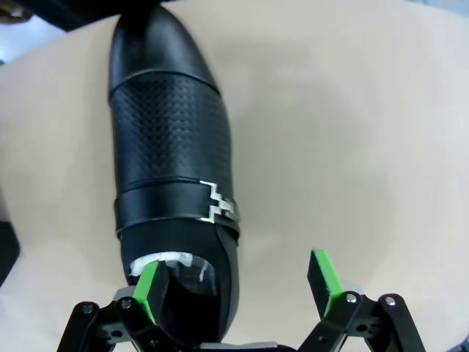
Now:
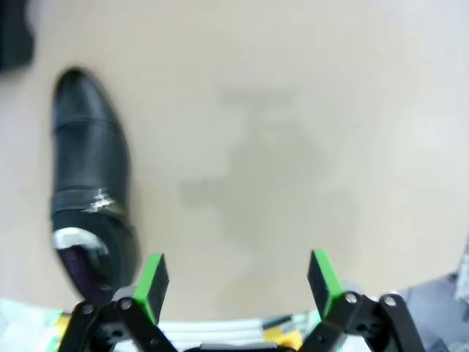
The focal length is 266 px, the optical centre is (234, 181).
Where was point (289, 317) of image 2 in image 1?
out of view
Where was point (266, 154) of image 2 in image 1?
[279, 331]
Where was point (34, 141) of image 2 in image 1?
[54, 315]
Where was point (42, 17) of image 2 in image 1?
[6, 199]
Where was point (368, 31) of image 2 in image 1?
[404, 188]
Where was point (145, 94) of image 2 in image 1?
hidden
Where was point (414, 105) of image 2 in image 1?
[440, 249]
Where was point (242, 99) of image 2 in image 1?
[252, 297]
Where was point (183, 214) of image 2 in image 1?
out of view
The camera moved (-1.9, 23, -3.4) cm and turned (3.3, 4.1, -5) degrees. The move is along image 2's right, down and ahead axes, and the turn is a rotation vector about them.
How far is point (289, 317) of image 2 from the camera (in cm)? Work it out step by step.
Same point in image 1: out of view, so can't triangulate
Depth by eye ≈ 52.5 cm
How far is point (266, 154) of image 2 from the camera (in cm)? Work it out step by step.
Same point in image 1: (279, 331)
Lens distortion: too large to triangulate
Depth by eye ≈ 30.7 cm
